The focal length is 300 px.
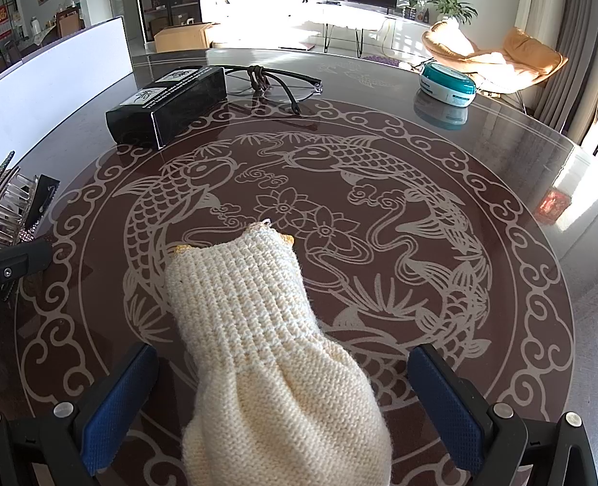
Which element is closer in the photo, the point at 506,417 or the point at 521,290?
the point at 506,417

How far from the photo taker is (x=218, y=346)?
0.269 feet

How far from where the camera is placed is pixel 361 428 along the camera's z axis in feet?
0.215

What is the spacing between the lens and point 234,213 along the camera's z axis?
6.59 inches

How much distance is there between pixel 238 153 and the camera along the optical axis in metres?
0.206

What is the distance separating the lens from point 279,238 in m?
0.114

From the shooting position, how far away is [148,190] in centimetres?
17.9

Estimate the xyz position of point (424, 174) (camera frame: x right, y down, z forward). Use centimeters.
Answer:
(9.2, -5.1, 20.2)

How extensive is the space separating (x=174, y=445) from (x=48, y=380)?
0.250ft

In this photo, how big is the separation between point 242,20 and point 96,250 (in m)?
2.936

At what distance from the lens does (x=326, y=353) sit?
84 millimetres

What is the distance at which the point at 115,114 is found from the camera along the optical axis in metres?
0.194

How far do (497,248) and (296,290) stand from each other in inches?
5.71

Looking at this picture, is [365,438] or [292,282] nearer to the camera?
[365,438]

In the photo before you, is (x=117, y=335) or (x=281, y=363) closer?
(x=281, y=363)

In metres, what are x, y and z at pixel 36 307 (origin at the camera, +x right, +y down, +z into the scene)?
(-0.150, 0.034, 0.118)

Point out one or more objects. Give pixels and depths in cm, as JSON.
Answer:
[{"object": "cream knitted mitten", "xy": [271, 354], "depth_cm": 8.0}]

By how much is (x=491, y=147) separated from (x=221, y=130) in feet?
0.850
